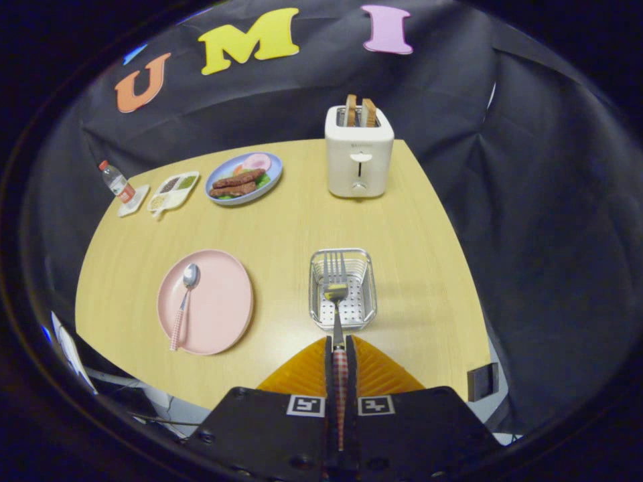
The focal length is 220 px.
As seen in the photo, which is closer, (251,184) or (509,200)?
(251,184)

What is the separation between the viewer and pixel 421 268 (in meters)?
0.339

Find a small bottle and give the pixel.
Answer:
(116,181)

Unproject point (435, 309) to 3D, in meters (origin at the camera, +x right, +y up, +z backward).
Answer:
(0.177, -0.125, -0.291)

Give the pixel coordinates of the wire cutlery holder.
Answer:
(367, 294)

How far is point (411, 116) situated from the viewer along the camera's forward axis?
0.612 metres

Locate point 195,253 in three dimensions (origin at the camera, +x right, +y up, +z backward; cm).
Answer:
(-24.6, -2.5, -36.5)

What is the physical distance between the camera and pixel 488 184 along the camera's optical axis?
64.1 centimetres

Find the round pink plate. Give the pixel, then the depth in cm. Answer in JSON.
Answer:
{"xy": [223, 314], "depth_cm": 31.4}

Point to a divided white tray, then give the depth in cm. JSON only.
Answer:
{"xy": [175, 190], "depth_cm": 50.7}

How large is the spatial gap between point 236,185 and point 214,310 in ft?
1.046

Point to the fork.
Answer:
(335,288)

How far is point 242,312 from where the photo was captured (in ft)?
1.025

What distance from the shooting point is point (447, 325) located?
0.888 feet

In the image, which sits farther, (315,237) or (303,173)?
(303,173)

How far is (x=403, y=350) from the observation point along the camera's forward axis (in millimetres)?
260

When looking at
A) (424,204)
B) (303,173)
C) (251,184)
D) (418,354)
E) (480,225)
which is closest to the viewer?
(418,354)

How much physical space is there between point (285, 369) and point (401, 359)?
240 millimetres

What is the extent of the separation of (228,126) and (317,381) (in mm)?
861

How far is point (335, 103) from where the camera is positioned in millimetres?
594

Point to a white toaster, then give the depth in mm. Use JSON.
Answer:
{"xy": [359, 159], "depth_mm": 339}

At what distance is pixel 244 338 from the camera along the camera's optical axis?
0.296m

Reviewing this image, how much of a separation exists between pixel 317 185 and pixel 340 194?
7.7 centimetres
